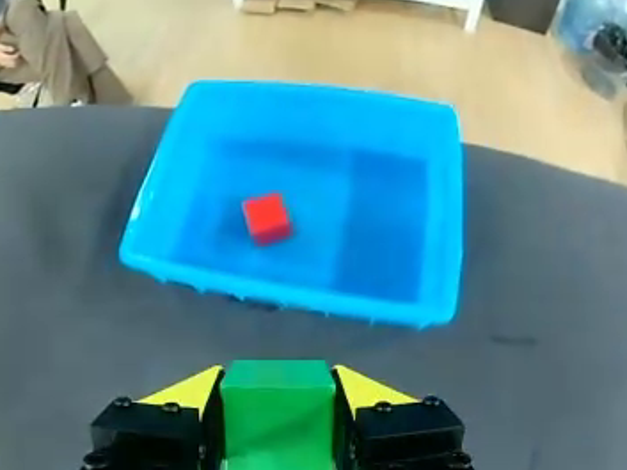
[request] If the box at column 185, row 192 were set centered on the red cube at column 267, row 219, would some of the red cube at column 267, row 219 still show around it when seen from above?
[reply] No
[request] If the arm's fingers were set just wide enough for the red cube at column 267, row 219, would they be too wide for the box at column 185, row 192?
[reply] No
